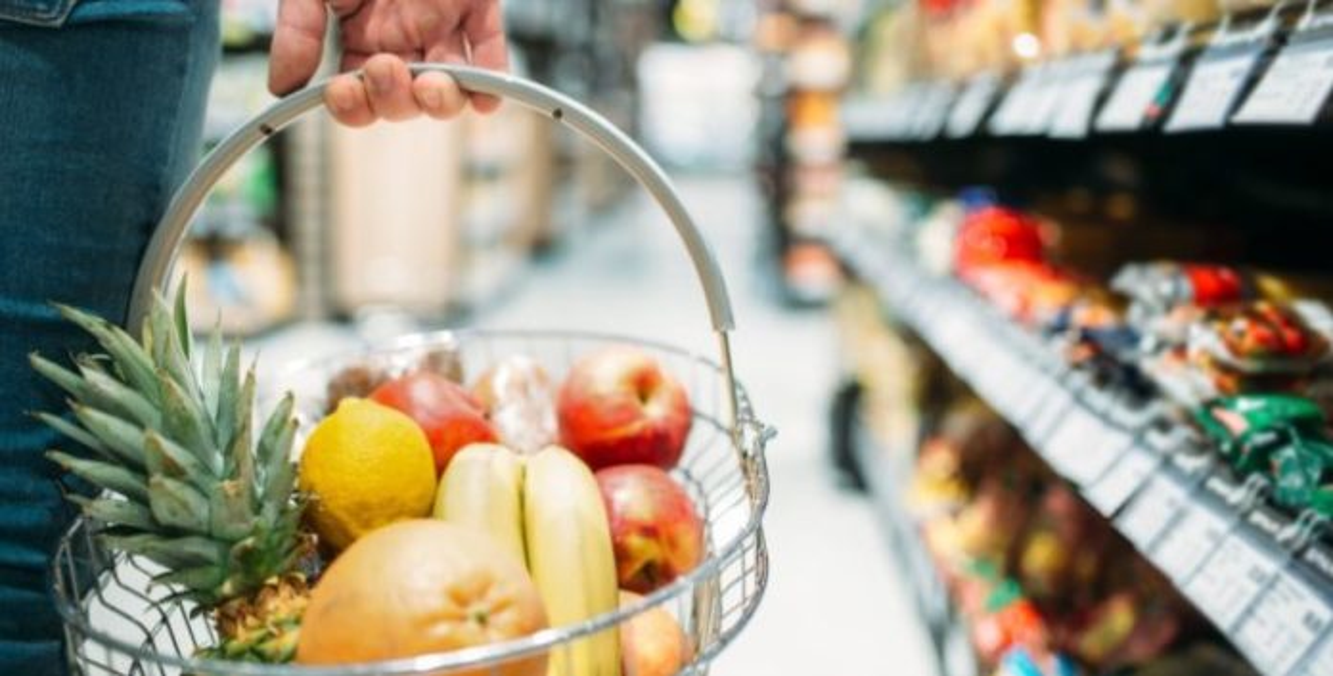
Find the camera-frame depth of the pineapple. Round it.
It's about 87 cm away.
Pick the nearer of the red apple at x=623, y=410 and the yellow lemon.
Pretty sure it's the yellow lemon.
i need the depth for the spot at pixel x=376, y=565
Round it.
Around 83 cm.
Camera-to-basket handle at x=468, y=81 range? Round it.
Around 96 cm.
